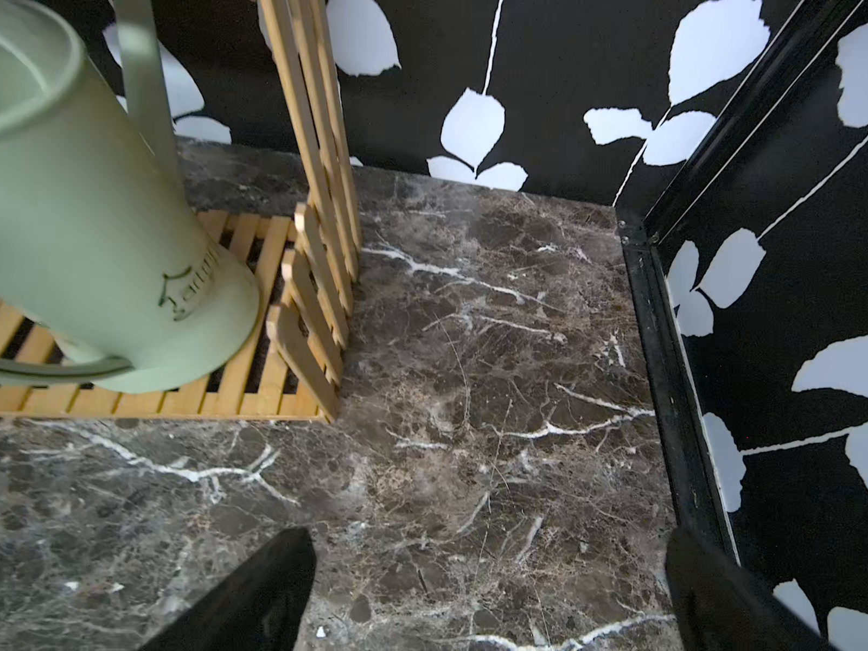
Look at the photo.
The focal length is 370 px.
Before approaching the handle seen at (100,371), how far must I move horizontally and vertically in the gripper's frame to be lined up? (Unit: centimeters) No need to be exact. 26 cm left and 4 cm down.
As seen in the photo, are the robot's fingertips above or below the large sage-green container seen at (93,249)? Below.
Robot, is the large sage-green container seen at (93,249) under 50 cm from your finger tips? Yes.
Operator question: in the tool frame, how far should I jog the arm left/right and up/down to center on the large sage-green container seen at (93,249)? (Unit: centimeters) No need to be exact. 22 cm left and 4 cm up.
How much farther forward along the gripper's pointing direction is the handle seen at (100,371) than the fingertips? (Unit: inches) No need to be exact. 6 in.
